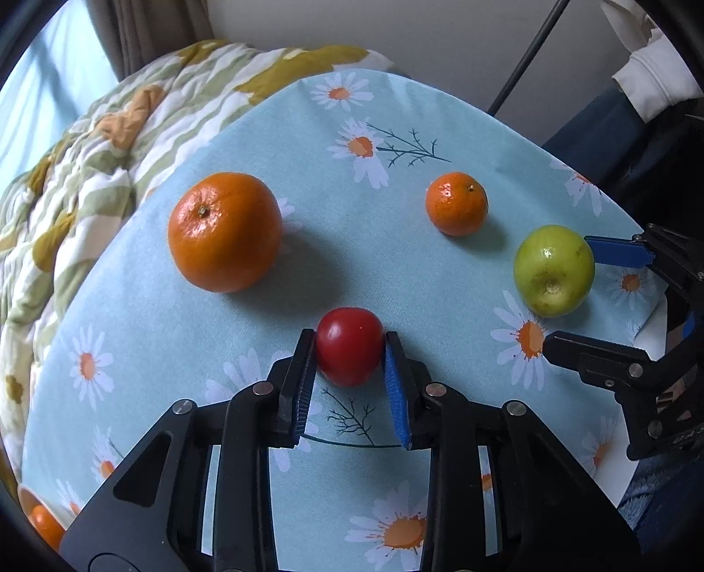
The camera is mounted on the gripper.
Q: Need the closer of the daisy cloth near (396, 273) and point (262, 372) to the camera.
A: point (262, 372)
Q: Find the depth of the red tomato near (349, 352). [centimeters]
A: 10.2
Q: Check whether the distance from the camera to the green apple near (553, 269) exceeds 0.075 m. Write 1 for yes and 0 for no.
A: 1
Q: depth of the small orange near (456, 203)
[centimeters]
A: 13.2
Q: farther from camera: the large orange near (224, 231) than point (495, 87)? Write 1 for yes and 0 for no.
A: 0
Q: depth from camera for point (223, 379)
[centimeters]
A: 11.7
